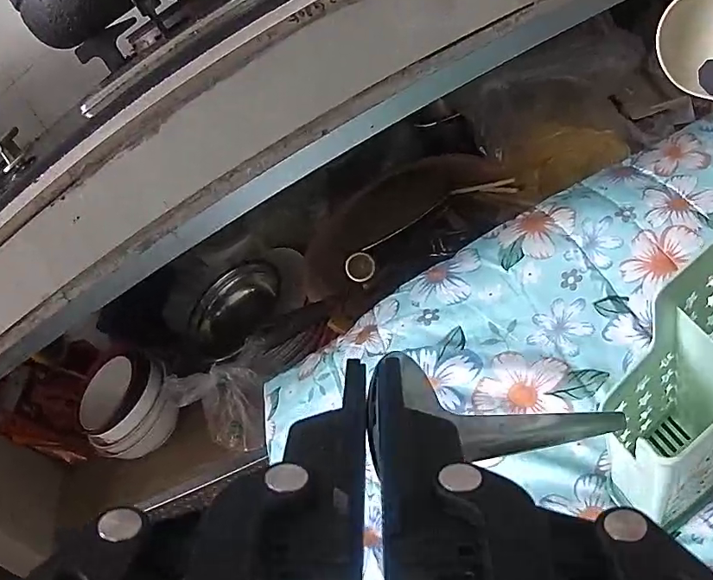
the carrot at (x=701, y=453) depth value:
Not in view
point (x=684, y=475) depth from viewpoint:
0.179 m
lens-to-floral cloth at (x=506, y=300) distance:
0.400 m
